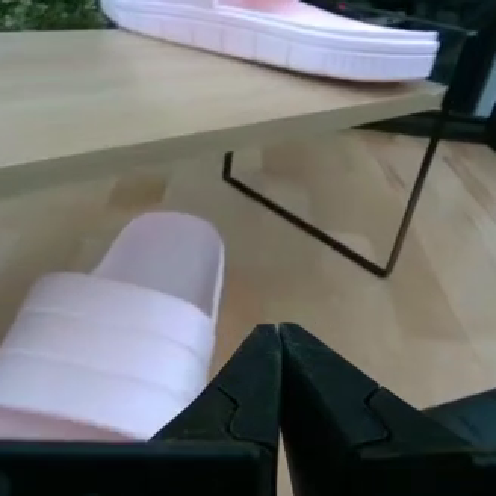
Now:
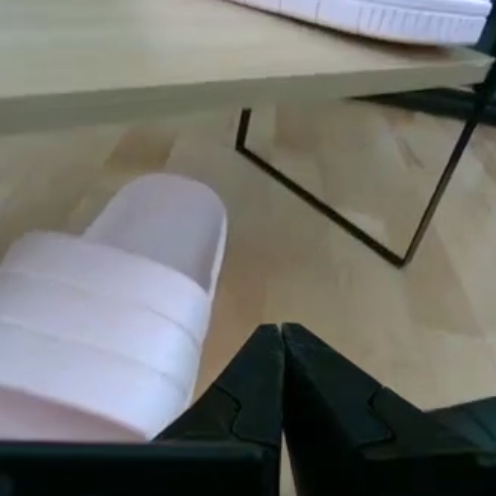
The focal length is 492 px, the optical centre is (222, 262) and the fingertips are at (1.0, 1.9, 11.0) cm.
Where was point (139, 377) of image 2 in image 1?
[155, 397]
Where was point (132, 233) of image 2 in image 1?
[137, 269]
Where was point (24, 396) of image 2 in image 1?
[57, 421]
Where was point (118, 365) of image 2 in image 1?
[136, 386]
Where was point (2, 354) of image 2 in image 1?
[34, 384]
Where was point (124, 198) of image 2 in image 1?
[127, 237]
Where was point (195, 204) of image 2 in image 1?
[193, 237]
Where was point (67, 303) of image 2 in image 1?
[86, 335]
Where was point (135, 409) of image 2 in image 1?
[149, 423]
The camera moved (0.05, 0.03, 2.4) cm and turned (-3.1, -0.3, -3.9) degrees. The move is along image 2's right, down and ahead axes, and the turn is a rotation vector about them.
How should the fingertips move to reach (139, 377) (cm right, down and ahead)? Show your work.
Same point in image 1: (155, 397)
Lens distortion: small
Corrected for the turn = (155, 397) rotated by (3.1, 0.3, 3.9) degrees = (150, 364)
Disparity in y = 364 - 377 = -13 px
Pixels from centre = 364 - 262 = 102 px
Depth = (focal length * move down - pixels from centre * move ahead) / disparity = (492 * 0.03 - 102 * 2.4) / (-13) = (14.76 - 244.8) / (-13) = -230.04 / (-13) = 17.7 cm
Right of the camera = (x - centre x) * depth / focal length = (139 - 222) * 17.7 / 492 = -3.0 cm
Down from the camera = (y - centre y) * depth / focal length = (377 - 262) * 17.7 / 492 = 4.1 cm
From the fingertips = (right, down, depth) - fingertips = (-3.0, 4.1, 17.7) - (1.0, 1.9, 11.0) = (-4.0, 2.2, 6.7) cm
Between the fingers? no
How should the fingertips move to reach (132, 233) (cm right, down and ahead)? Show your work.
Same point in image 1: (137, 269)
Lens distortion: small
Corrected for the turn = (137, 269) rotated by (3.1, 0.3, 3.9) degrees = (140, 237)
Disparity in x = 140 - 132 = 8 px, too small to triangulate
Depth by eye ~ 27.0 cm
Right of the camera = (x - centre x) * depth / focal length = (132 - 222) * 27.0 / 492 = -4.9 cm
Down from the camera = (y - centre y) * depth / focal length = (233 - 262) * 27.0 / 492 = -1.6 cm
From the fingertips = (right, down, depth) - fingertips = (-4.9, -1.6, 27.0) - (1.0, 1.9, 11.0) = (-5.9, -3.5, 16.0) cm
Between the fingers? no
